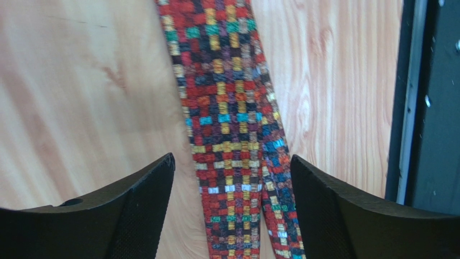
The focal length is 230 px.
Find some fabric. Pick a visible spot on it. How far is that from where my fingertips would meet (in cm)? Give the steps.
Where the fingertips would meet: pixel (232, 161), depth: about 14.9 cm
Fabric: pixel (240, 151), depth: about 17.5 cm
Forward = object depth - fingertip depth = 17.5 - 14.9 = 2.6 cm
Right of the fingertips: about 0.6 cm
Down from the fingertips: about -0.4 cm
Distance = sqrt(forward^2 + right^2 + down^2) = sqrt(2.6^2 + 0.6^2 + (-0.4)^2) = 2.7 cm
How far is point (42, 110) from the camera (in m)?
0.156
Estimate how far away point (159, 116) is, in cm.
16.8
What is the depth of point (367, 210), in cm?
6.8
